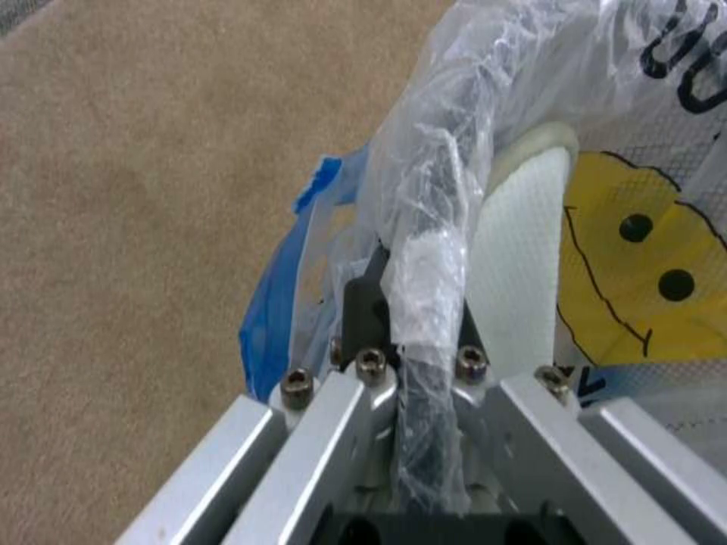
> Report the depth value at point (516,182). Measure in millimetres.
About 154 millimetres.
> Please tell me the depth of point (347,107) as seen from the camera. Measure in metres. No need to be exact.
About 0.55 metres.
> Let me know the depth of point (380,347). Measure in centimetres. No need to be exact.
About 11 centimetres.
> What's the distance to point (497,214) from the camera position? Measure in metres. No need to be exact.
About 0.15 metres.
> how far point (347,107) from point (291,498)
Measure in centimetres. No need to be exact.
About 53 centimetres.
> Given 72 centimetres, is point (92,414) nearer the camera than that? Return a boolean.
True
